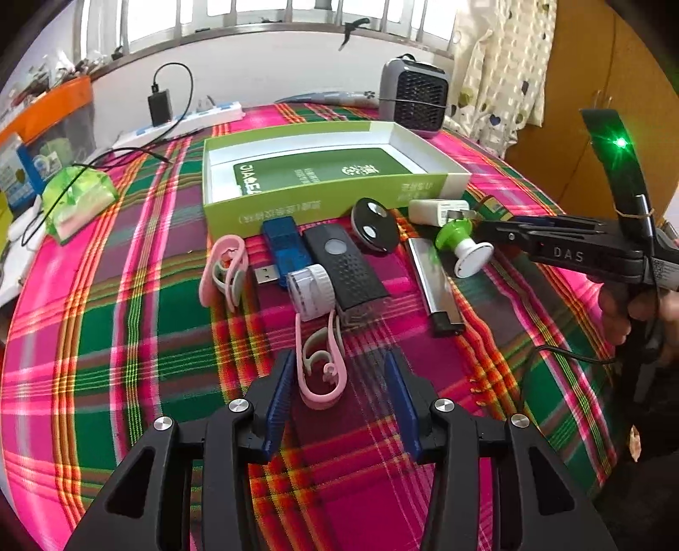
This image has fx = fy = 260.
distance camera point (357, 192)
Measure in mm. Just the number. Answer: 186
How far is point (548, 324) located from point (462, 379)? Measure in mm. Just the number. Answer: 103
What's the z-distance of point (402, 460) from the camera? Measure in mm. Just the number. Answer: 100
From this vantage point, how far off is point (462, 379)? Measure in mm. Just the number. Answer: 127
Compute the depth of point (548, 324) in camera coordinates. Measure in mm. Just the number. Answer: 156
